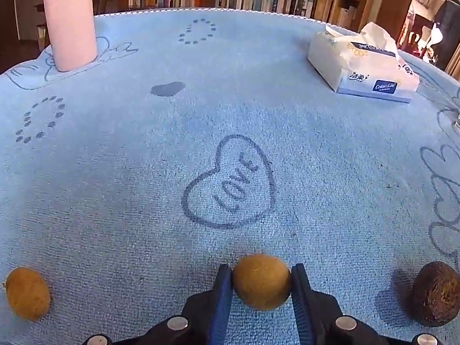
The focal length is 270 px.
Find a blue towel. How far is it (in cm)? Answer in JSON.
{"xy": [176, 142], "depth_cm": 18.6}
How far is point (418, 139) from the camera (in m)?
0.25
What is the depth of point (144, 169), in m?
0.17
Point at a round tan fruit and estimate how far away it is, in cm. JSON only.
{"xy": [262, 281], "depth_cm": 11.3}
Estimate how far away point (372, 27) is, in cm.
29.9
